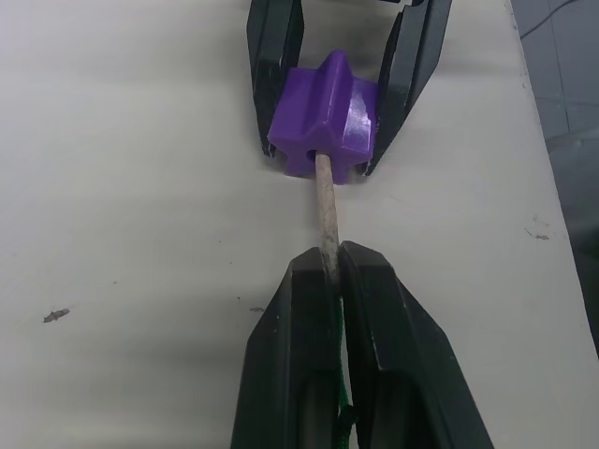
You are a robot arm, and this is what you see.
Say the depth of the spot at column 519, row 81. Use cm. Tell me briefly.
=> Roughly 15.3 cm from the viewpoint.
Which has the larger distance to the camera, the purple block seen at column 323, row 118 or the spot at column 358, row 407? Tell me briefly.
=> The purple block seen at column 323, row 118 sits farther back.
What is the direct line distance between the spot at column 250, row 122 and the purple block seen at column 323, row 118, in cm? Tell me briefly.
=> I get 4.1 cm.
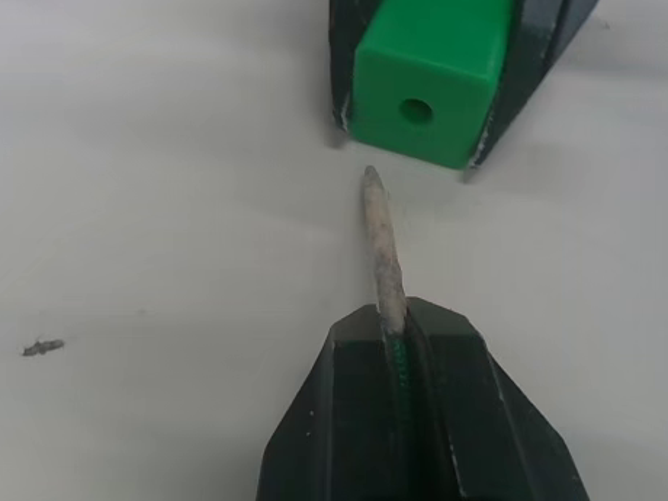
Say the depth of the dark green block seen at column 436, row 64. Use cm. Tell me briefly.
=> Roughly 11.1 cm from the viewpoint.
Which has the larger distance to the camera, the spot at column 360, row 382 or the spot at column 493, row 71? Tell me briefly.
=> The spot at column 493, row 71 sits farther back.
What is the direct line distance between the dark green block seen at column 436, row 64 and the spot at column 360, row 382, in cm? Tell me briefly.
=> I get 6.9 cm.
